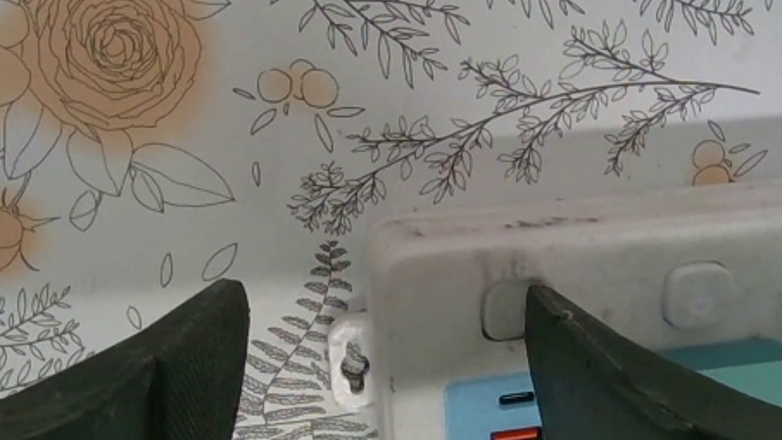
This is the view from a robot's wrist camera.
Quick check: is the white power strip within 31 mm of the fingertips on the gripper, as the crow flies?
[A] Yes
[B] No
B
In the image, does the blue USB block at (485,408) appear up or down from the white power strip?
[A] down
[B] up
A
What direction should the gripper shift laterally to get farther from the blue USB block at (485,408)?
[A] right
[B] left
B
